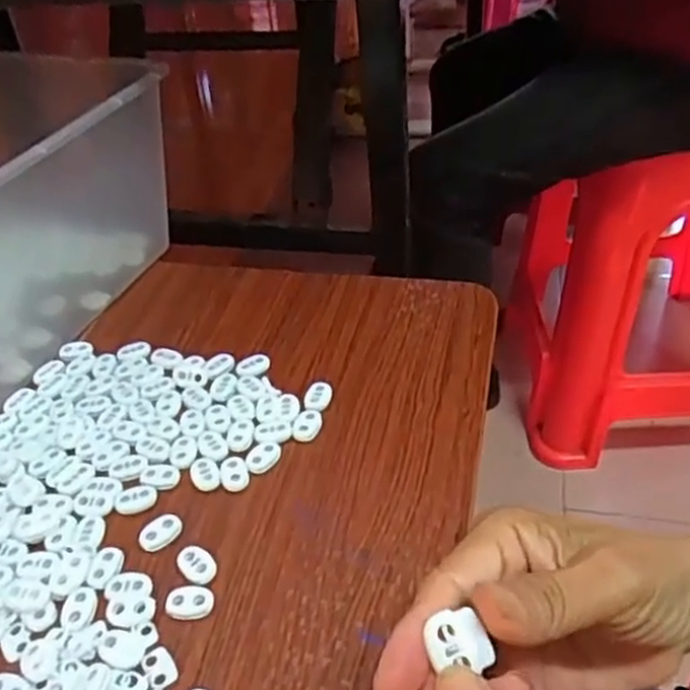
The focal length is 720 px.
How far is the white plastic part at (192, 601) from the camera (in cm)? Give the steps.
Edge pixels: (165, 603), (214, 603)
Actual size ≈ 2.4 cm
Size in pixels = 214 - 165 = 49 px
Distance = focal length × actual size / size in pixels = 720 × 2.4 / 49 = 35.3 cm
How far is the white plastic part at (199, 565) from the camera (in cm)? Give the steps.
Edge pixels: (176, 565), (217, 565)
Actual size ≈ 2.0 cm
Size in pixels = 217 - 176 = 41 px
Distance = focal length × actual size / size in pixels = 720 × 2.0 / 41 = 35.1 cm
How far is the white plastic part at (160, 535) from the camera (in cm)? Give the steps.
Edge pixels: (140, 546), (180, 519)
Actual size ≈ 2.5 cm
Size in pixels = √((180 - 140)² + (546 - 519)²) = 48 px
Distance = focal length × actual size / size in pixels = 720 × 2.5 / 48 = 37.5 cm
